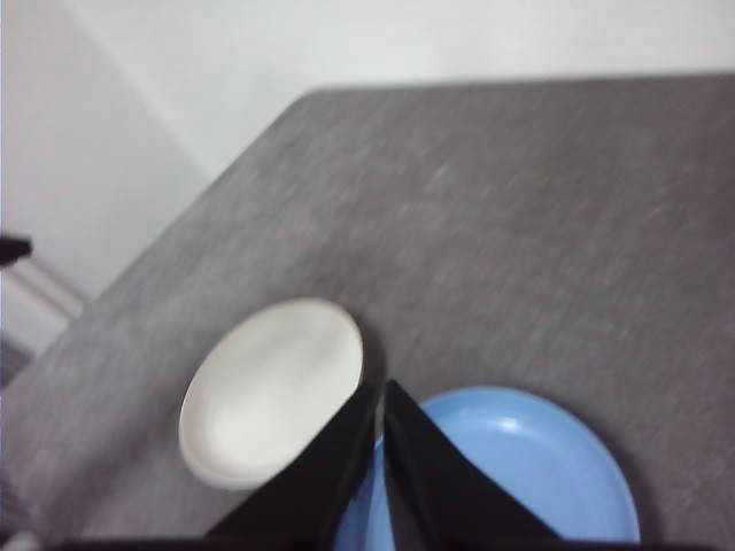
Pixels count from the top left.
From the camera's point of view, which is nearer: the surface at (504,465) or the white plate located at (270,390)? Tell me briefly.
Closer: the surface at (504,465)
From the camera's point of view, which is nearer: the surface at (89,225) or the surface at (244,507)? Tell me briefly.
Closer: the surface at (244,507)
From the camera's point of view, which is nearer: the surface at (558,72) or the surface at (281,80)? Tell me briefly.
Closer: the surface at (558,72)
How far does the surface at (22,336) lie from the point of view of this shot (m)? Tell me briefly.
1.325 meters.
From where this photo was taken, how far away is the surface at (123,113) (m)? Tell me briefly.
1.350 meters from the camera.
Find the real distance, not the image one, between the surface at (504,465) and the white plate located at (270,390). I need it in m. Tell me briefly.
It's about 0.248 meters.
The surface at (558,72) from the surface at (89,225), distance (m)? Tell me briefly.
approx 1.222 meters
